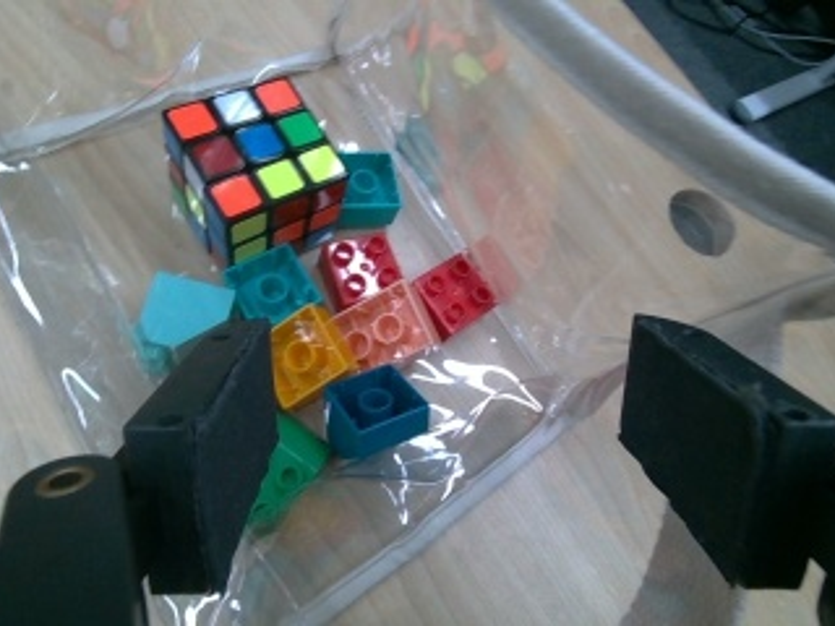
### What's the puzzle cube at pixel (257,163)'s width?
approx. 63mm

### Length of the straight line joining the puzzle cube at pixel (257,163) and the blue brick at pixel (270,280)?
approx. 49mm

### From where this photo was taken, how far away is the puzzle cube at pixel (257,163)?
approx. 222mm

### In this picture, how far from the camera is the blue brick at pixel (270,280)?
approx. 243mm

